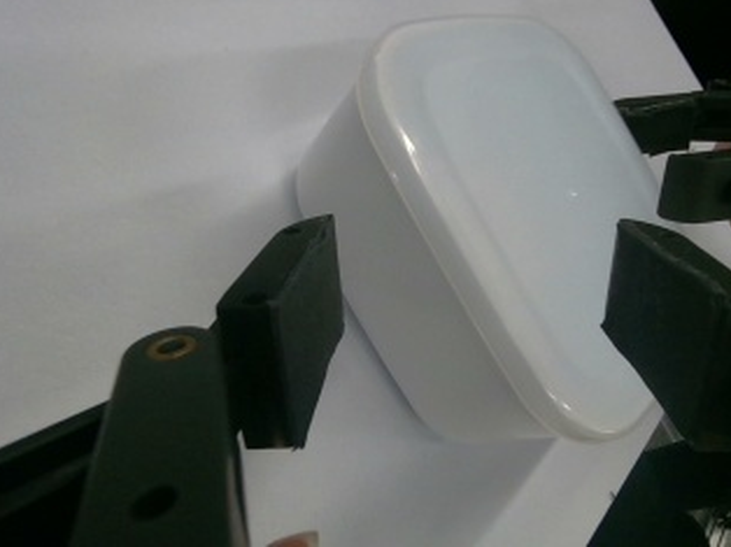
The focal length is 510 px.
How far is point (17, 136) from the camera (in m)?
0.127
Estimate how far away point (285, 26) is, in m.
0.195
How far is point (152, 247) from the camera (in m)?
0.137
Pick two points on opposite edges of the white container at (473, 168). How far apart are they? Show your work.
Real span ~ 12.6 cm
Edge pixels: (478, 19), (478, 438)
Span in pixels = 438 - 19 = 419 px
